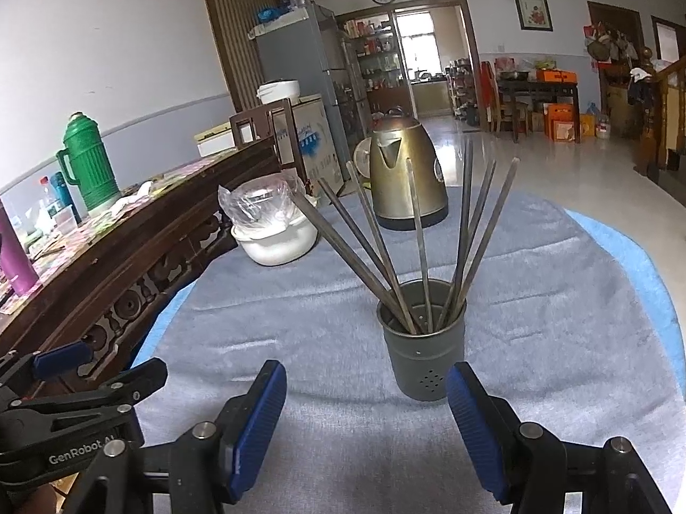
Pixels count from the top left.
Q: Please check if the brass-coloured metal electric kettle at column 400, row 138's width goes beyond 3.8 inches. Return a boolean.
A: True
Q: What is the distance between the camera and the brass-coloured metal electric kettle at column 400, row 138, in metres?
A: It's about 0.585 metres away.
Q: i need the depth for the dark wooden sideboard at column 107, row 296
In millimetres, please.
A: I'd say 484 millimetres.
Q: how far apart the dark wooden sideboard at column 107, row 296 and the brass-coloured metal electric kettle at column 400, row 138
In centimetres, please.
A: About 64.4 centimetres apart.
